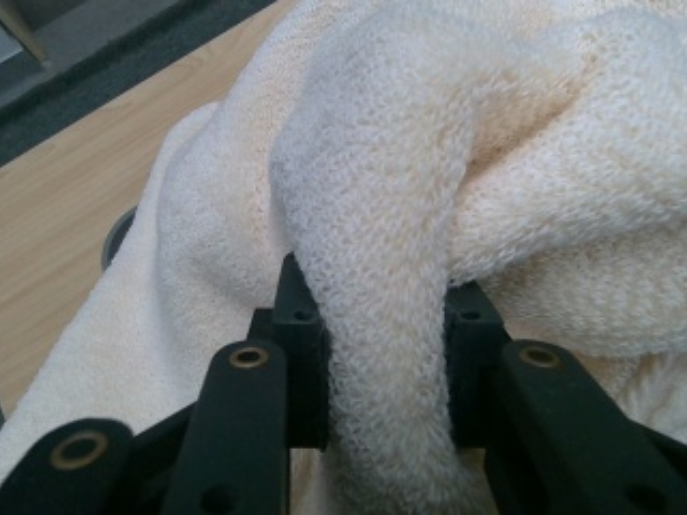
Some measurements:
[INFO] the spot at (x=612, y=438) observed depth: 5.7 centimeters.
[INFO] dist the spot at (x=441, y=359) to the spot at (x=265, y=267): 6.1 centimeters.
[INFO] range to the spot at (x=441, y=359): 8.3 centimeters.
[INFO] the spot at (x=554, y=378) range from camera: 6.9 centimeters.
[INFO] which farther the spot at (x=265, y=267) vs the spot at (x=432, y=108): The spot at (x=265, y=267).
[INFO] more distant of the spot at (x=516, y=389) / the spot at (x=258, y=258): The spot at (x=258, y=258).
